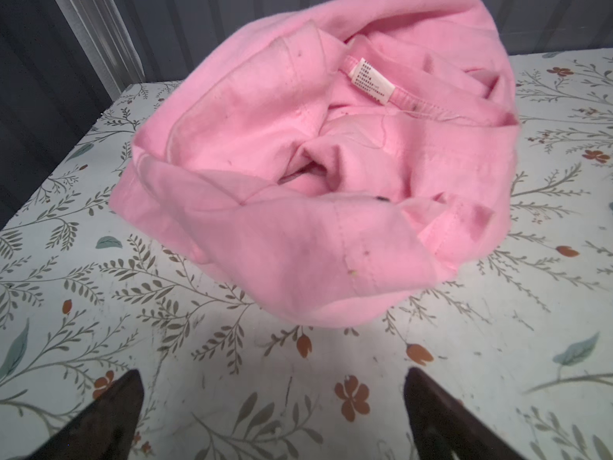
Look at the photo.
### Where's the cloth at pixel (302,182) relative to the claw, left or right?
right

